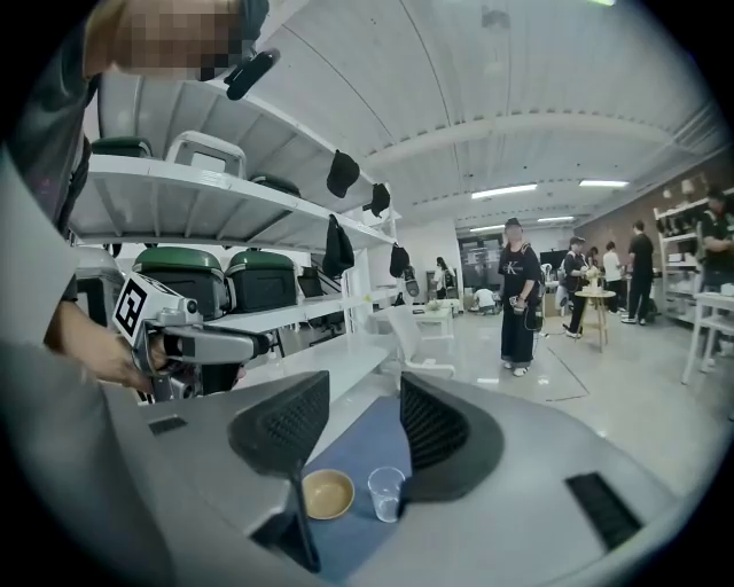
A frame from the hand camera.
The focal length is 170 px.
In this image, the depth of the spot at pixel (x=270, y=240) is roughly 101cm.
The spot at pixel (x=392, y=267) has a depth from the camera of 140cm.
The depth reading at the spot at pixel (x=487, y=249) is 446cm.
